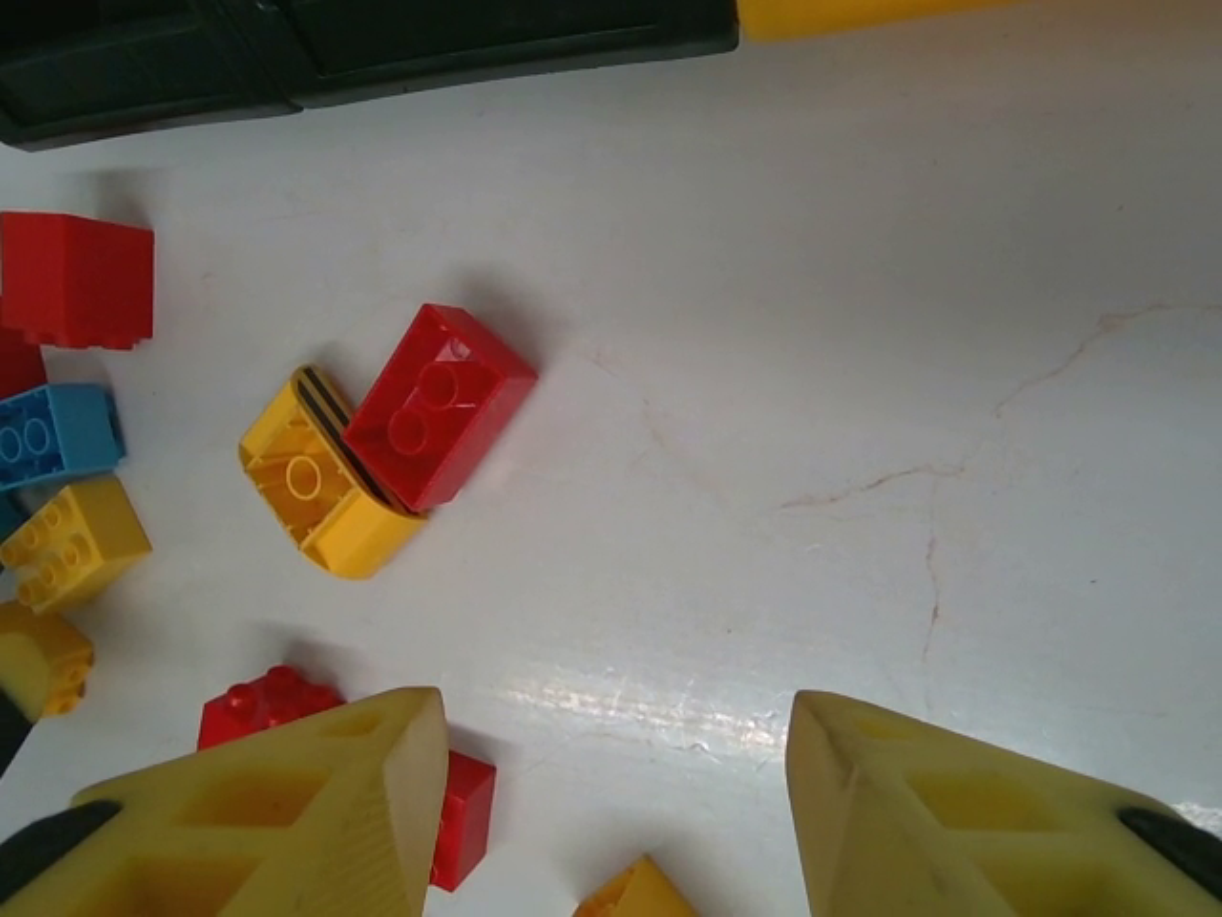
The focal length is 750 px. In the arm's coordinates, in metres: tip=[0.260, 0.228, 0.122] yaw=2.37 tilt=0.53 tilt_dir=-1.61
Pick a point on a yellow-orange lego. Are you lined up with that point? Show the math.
Yellow-orange lego: pixel (340, 516)
Going straight down, the gripper lands at: (767, 556)
Gap right in the image ≈ -0.120 m
Gap up in the image ≈ 0.006 m
Image right, in the arm's axes = (cos(yaw), sin(yaw)) = (cos(2.37), sin(2.37)) = (-0.717, 0.697)
Image up, in the arm's axes = (-sin(yaw), cos(yaw)) = (-0.697, -0.717)
Move = gap right × image right + gap up × image up = -0.120 × (-0.717, 0.697) + 0.006 × (-0.697, -0.717) = (0.082, -0.088) m
Goal = tip + move = (0.260, 0.228) + (0.082, -0.088) = (0.342, 0.140) m
Distance to move = √(0.082² + (-0.088)²) = 0.120 m
Lined up (within 0.02 m)? 0.120 ≥ 0.02, so no
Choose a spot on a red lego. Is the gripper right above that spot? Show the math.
Red lego: pixel (451, 386)
Going straight down, the gripper lands at: (767, 556)
Gap right in the image ≈ -0.081 m
Gap up in the image ≈ 0.044 m
Image right, in the arm's axes = (cos(yaw), sin(yaw)) = (cos(2.37), sin(2.37)) = (-0.717, 0.697)
Image up, in the arm's axes = (-sin(yaw), cos(yaw)) = (-0.697, -0.717)
Move = gap right × image right + gap up × image up = -0.081 × (-0.717, 0.697) + 0.044 × (-0.697, -0.717) = (0.027, -0.088) m
Goal = tip + move = (0.260, 0.228) + (0.027, -0.088) = (0.287, 0.140) m
Distance to move = √(0.027² + (-0.088)²) = 0.092 m
Lined up (within 0.02 m)? 0.092 ≥ 0.02, so no
